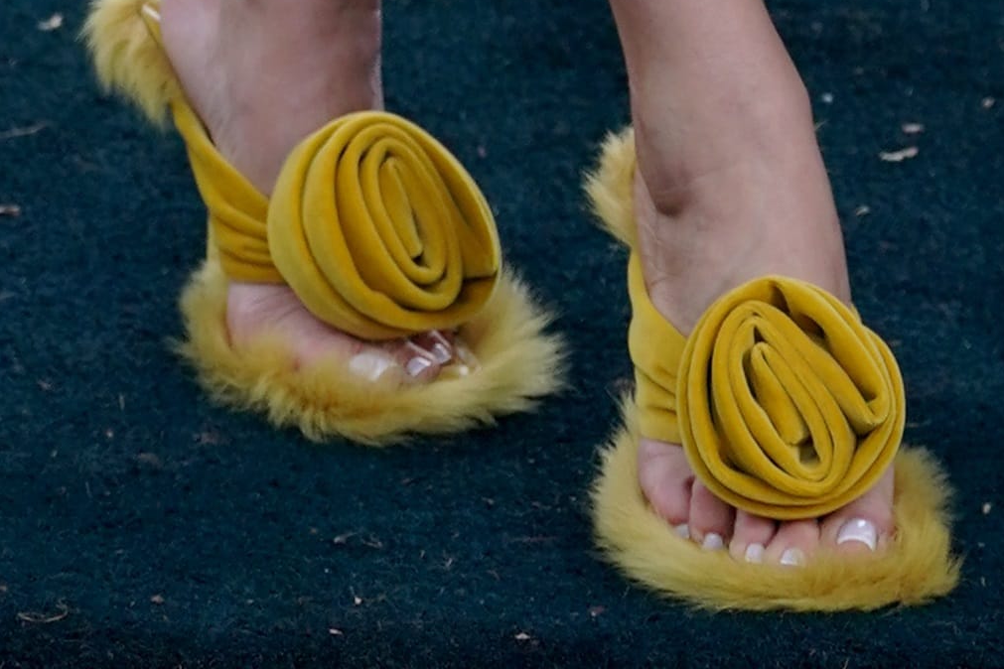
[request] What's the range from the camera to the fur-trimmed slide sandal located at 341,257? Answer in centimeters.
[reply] approx. 120.6 centimeters
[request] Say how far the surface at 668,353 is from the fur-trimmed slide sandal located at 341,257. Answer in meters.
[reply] approx. 0.143 meters
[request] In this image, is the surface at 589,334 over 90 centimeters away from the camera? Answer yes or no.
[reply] yes
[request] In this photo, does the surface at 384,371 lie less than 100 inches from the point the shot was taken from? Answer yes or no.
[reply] yes
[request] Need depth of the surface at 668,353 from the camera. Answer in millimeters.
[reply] approx. 1156 millimeters
